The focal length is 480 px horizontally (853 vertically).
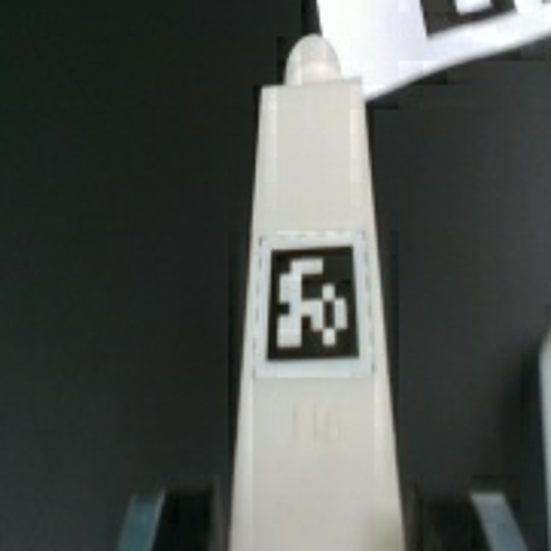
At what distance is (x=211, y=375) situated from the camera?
0.221 metres

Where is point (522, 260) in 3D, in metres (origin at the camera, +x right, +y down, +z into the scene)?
(0.113, -0.004, 0.219)

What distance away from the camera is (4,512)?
0.217m

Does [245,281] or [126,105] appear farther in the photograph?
[126,105]

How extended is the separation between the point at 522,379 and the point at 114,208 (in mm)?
197

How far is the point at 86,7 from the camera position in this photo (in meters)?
0.275

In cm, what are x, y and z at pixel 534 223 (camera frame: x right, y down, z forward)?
(12.0, -1.4, 22.3)

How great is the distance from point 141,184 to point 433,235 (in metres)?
0.145

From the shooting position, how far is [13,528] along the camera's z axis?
215 mm

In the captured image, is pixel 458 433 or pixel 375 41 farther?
pixel 375 41

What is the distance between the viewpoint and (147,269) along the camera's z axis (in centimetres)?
23.6

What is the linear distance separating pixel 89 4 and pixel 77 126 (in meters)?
0.046

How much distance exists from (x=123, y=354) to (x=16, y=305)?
0.057 metres

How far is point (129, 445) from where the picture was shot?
21.8cm

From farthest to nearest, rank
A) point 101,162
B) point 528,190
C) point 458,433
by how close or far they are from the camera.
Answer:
point 101,162
point 528,190
point 458,433

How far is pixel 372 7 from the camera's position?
25.6 centimetres

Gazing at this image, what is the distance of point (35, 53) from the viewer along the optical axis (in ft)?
0.888
